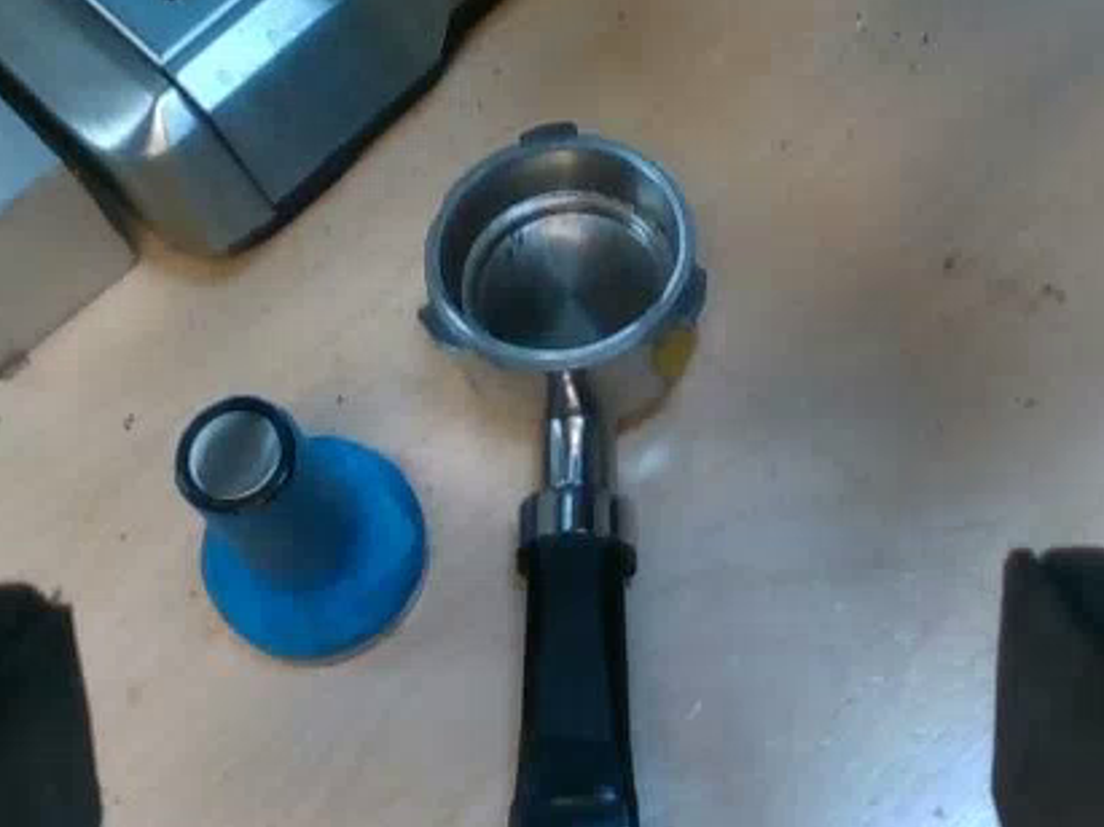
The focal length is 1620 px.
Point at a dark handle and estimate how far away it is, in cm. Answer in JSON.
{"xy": [573, 806], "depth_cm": 31.6}
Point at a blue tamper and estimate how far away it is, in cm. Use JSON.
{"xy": [318, 543], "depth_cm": 33.2}
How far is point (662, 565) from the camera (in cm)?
36.0
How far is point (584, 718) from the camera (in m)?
0.32
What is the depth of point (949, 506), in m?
0.36
